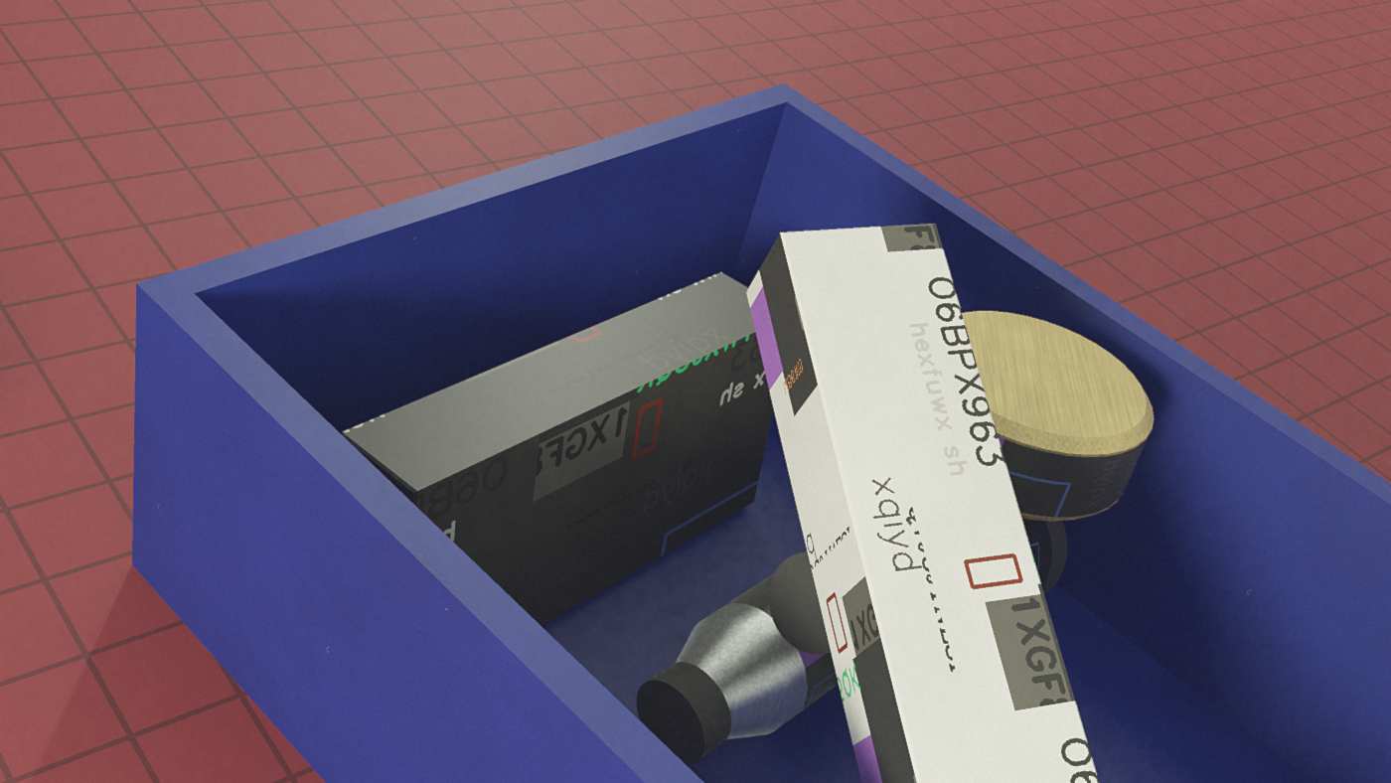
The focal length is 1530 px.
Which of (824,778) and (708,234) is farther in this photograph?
(708,234)

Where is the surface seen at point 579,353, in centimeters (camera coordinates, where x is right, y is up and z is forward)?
(-3.9, 1.3, 52.0)

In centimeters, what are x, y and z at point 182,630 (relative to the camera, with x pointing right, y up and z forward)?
(-16.9, -7.9, 50.6)

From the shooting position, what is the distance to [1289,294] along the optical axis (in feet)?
2.839

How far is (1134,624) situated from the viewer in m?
0.604

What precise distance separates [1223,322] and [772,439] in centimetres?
31.0

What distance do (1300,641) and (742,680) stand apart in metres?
0.214

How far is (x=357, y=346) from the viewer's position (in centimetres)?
52.2

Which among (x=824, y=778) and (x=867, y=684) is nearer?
(x=867, y=684)

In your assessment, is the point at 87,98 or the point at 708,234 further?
the point at 87,98

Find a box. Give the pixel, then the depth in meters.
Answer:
[589, 446], 0.503 meters

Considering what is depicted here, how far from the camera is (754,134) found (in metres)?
0.632

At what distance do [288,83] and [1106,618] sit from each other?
1.569ft

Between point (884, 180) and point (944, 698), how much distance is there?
278mm

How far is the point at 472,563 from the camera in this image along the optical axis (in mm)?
395

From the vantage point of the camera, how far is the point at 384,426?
0.470 metres

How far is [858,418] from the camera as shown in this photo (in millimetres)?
417

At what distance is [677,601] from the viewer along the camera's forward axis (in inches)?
22.26
